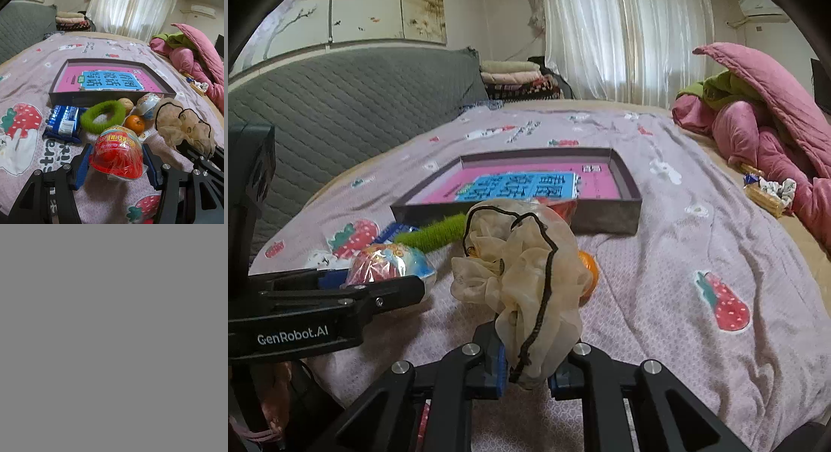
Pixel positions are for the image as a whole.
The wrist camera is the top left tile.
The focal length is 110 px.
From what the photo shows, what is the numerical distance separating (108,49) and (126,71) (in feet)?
1.022

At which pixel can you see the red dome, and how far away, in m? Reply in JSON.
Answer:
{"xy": [118, 155], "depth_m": 0.085}

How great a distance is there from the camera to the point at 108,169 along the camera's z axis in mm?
83

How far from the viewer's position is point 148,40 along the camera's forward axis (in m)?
2.405

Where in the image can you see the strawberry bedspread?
(21, 82)

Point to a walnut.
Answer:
(126,104)

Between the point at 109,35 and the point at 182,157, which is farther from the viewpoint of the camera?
the point at 109,35

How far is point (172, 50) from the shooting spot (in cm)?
77.6

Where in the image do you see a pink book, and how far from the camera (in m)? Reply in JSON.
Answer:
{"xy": [105, 81], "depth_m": 0.285}

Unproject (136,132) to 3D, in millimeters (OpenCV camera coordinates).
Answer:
(43, 35, 177)

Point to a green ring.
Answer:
[103, 116]

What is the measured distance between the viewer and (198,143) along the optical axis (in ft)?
0.332

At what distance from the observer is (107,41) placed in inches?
27.21

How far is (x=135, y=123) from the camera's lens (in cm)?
17.7

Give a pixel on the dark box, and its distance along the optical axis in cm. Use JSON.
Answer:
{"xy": [78, 100], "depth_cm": 19.6}

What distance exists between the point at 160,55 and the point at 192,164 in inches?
37.34

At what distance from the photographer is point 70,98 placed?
0.191 metres

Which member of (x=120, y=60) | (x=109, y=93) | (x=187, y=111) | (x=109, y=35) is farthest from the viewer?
(x=109, y=35)

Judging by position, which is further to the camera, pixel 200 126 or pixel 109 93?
pixel 109 93

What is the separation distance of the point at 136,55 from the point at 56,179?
0.672 metres

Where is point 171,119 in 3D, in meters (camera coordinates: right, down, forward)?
(0.080, 0.009, 0.129)

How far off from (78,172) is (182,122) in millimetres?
137

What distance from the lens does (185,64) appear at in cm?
52.2
